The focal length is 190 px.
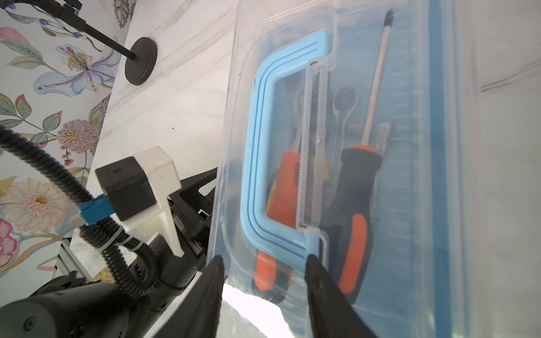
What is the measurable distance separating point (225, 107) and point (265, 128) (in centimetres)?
21.1

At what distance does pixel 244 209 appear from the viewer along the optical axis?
12.4 centimetres

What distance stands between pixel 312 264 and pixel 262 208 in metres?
0.05

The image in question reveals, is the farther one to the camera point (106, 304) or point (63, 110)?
point (63, 110)

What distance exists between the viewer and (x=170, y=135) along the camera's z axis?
0.38 metres

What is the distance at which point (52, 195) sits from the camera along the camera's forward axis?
0.52 m

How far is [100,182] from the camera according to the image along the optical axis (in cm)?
12.9

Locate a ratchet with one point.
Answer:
(345, 98)

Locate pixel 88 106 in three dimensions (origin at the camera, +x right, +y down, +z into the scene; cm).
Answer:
(-51.0, -14.6, 55.3)

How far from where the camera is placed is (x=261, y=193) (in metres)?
0.12

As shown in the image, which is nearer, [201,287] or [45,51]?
[201,287]

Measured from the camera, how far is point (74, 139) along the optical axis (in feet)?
1.77

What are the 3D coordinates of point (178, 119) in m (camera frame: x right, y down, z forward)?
(-0.168, -0.074, 0.374)

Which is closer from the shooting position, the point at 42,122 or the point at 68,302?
the point at 68,302

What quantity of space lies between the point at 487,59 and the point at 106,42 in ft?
2.00

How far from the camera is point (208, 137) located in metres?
0.33

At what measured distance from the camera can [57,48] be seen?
482 millimetres

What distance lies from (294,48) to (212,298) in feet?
0.44
